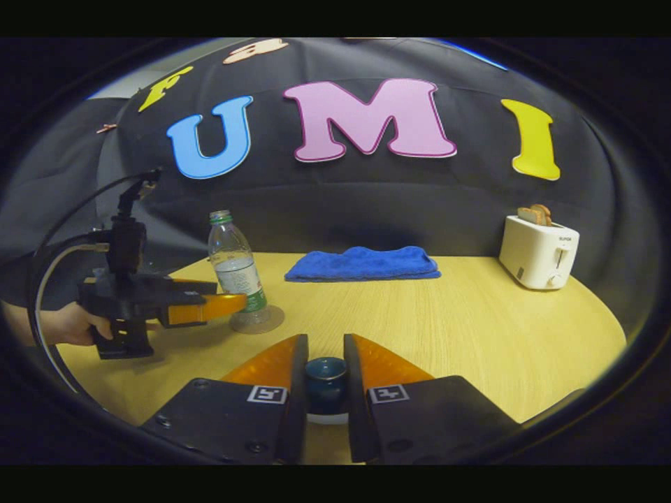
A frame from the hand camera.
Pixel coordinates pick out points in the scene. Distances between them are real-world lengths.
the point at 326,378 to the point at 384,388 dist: 3 centimeters.
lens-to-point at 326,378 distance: 9 centimeters.
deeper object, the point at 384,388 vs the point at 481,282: The point at 481,282.
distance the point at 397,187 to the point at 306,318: 37 centimeters.
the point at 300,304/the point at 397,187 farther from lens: The point at 397,187.
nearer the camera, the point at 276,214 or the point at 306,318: The point at 306,318.
